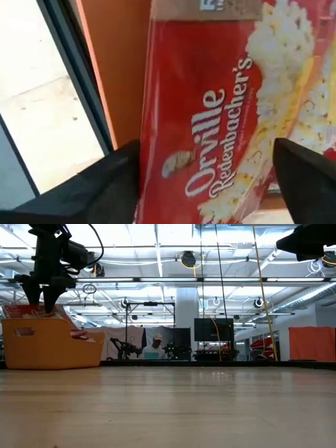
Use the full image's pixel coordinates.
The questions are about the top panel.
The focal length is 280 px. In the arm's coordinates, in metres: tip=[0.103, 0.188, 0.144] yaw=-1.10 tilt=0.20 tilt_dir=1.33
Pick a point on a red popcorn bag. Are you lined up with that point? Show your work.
Red popcorn bag: pixel (255, 110)
Where the gripper would land: (213, 151)
Offset right in the image ≈ 0.018 m
Offset up in the image ≈ 0.012 m
Image right, in the arm's axes = (cos(yaw), sin(yaw)) = (cos(-1.10), sin(-1.10)) = (0.454, -0.891)
Image up, in the arm's axes = (-sin(yaw), cos(yaw)) = (0.891, 0.454)
Move = offset right × image right + offset up × image up = 0.018 × (0.454, -0.891) + 0.012 × (0.891, 0.454) = (0.019, -0.011) m
New position = tip + move = (0.103, 0.188) + (0.019, -0.011) = (0.122, 0.177) m
Distance to move = √(0.019² + (-0.011)²) = 0.022 m
Lined up (within 0.02 m)? 0.022 ≥ 0.02, so no
